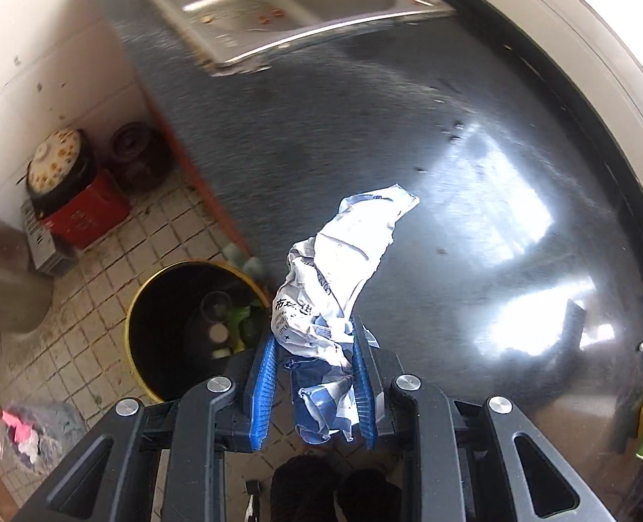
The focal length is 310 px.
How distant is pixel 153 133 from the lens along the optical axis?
0.80 meters

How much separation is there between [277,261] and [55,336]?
1119mm

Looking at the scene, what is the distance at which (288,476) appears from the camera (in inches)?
25.64

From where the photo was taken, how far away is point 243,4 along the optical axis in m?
0.48

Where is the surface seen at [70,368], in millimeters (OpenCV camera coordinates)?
(-869, 388, 746)

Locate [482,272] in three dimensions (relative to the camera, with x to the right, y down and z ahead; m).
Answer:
(0.126, 0.010, 0.215)

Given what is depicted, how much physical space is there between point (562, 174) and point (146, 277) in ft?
3.50

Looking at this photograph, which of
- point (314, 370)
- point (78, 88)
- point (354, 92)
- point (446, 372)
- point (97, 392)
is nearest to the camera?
point (314, 370)

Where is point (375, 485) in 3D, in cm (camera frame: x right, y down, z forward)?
(15.7, 62.9, 67.2)

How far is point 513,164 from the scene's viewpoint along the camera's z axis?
0.826ft

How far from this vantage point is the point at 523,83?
30.8 cm

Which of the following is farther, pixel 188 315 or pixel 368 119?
pixel 188 315

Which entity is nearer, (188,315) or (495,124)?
(495,124)

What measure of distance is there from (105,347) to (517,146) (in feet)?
3.76

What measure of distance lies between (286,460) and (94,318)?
0.79 meters

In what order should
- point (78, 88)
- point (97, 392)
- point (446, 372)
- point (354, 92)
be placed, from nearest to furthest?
point (446, 372), point (354, 92), point (78, 88), point (97, 392)

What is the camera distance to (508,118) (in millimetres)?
272

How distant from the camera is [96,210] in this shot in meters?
0.76

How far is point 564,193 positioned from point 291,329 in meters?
0.35

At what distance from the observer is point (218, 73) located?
0.734 ft

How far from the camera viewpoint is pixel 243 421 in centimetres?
6.7

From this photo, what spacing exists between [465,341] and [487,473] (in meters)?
0.16

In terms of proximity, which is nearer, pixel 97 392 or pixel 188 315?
pixel 188 315
